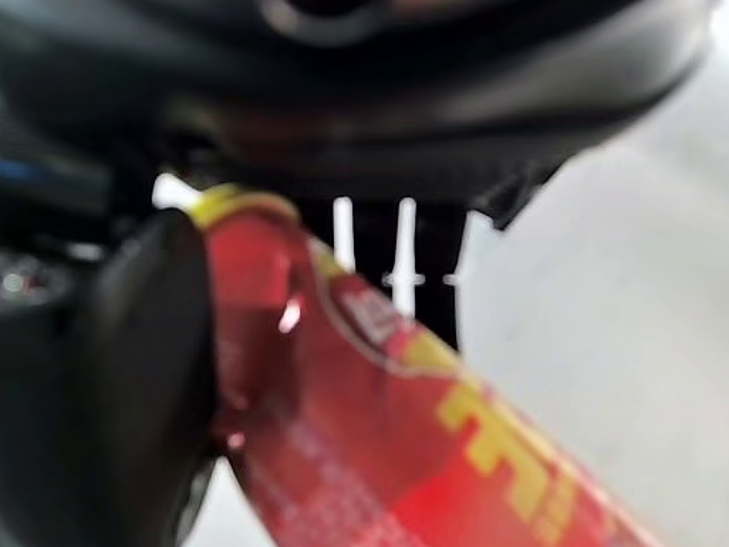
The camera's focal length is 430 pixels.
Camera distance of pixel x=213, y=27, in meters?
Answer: 0.051m from the camera.
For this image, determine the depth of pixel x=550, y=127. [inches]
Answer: Maybe 2.4in.
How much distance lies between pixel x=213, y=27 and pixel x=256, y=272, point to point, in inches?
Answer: Looks like 1.6in.
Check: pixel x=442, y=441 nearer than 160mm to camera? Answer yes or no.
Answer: yes
